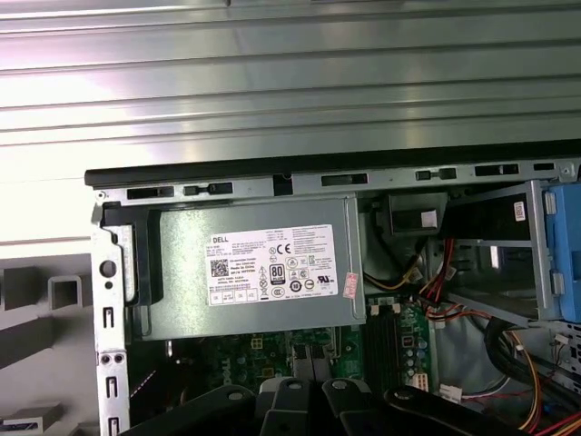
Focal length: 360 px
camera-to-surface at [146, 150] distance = 14.8 inches.
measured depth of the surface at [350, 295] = 8.5 inches.
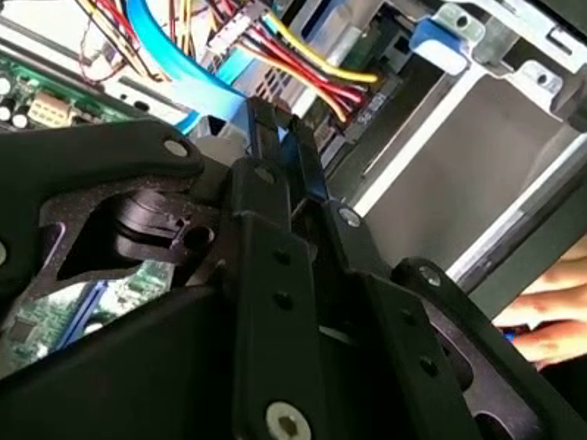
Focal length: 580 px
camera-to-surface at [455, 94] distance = 7.5 inches.
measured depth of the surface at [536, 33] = 6.5 inches.
